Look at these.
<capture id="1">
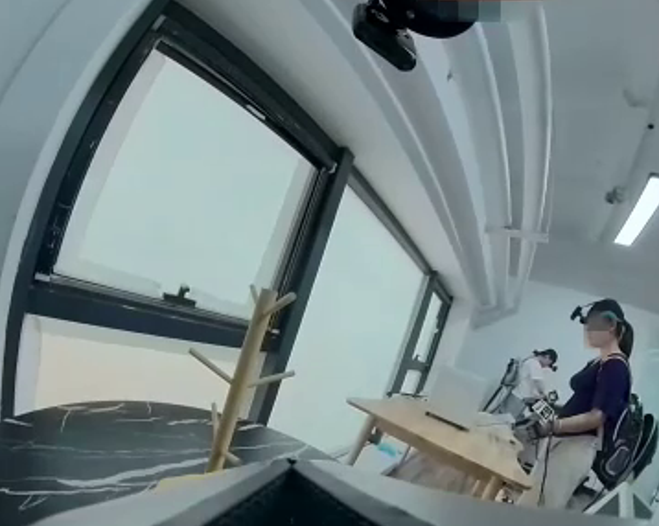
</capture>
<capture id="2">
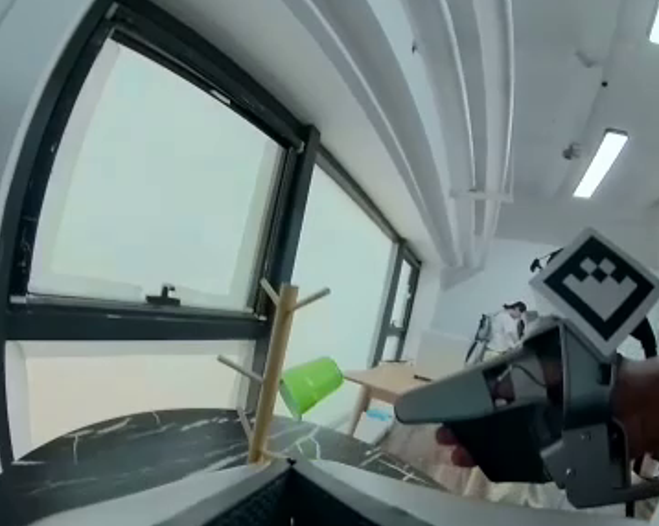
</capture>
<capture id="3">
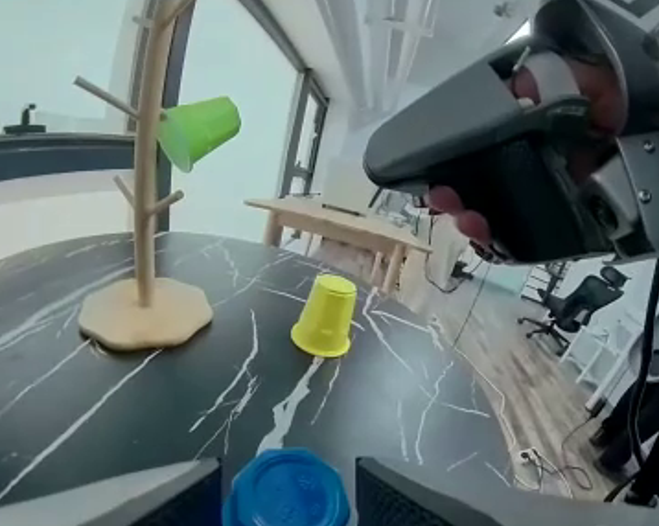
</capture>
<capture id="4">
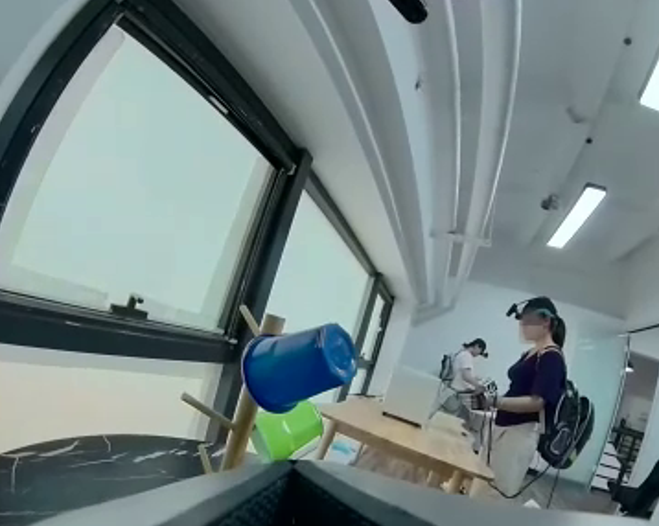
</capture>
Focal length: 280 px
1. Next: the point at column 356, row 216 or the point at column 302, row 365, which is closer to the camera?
The point at column 302, row 365
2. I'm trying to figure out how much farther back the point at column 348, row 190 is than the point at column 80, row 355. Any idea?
0.970 metres
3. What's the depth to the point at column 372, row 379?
3.424 metres
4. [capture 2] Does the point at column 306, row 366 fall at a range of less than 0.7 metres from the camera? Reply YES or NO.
YES
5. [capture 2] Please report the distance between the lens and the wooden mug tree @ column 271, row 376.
0.301 metres
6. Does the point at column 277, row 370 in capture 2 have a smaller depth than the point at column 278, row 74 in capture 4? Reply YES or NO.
YES
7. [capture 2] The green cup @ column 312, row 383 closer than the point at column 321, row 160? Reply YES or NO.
YES
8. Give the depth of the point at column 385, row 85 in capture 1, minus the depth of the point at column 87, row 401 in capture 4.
0.467 metres
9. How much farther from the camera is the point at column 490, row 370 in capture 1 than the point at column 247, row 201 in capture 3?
2.315 metres
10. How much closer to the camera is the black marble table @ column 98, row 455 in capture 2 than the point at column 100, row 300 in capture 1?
0.286 metres
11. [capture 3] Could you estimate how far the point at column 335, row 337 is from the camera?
0.306 metres
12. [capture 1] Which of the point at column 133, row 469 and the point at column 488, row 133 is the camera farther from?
The point at column 488, row 133
